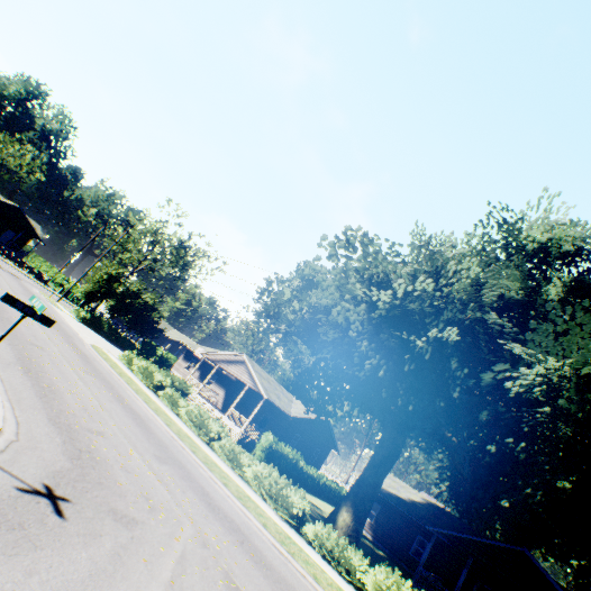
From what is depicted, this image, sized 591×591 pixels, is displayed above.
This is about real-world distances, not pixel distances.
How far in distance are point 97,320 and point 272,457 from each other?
82.7 feet

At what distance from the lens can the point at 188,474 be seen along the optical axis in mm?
13418

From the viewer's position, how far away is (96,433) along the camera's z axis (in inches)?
445

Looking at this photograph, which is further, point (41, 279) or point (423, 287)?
point (41, 279)

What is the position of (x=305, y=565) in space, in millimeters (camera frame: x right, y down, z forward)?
(352, 9349, 11931)

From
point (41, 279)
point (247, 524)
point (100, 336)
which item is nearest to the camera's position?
point (247, 524)

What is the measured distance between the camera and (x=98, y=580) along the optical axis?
214 inches

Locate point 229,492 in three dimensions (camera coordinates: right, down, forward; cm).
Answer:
(-263, 805, 1436)

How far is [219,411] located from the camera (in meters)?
34.4

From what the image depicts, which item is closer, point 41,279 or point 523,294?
point 523,294

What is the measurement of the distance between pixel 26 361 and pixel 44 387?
7.05 ft

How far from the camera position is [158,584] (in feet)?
20.5

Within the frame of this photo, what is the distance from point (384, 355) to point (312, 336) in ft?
22.9

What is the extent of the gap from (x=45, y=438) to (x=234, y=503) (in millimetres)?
7794

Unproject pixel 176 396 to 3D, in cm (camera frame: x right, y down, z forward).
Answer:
(-803, 698, 2476)

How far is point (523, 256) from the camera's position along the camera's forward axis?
21.5 metres

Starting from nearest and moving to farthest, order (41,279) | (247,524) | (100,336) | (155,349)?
(247,524)
(100,336)
(155,349)
(41,279)

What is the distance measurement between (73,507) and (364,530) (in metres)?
31.1

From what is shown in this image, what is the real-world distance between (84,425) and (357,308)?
467 inches

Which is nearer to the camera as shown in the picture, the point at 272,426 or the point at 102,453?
the point at 102,453

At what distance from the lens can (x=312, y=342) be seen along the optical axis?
76.7ft

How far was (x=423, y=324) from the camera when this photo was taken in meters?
16.6

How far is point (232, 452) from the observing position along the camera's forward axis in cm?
1943
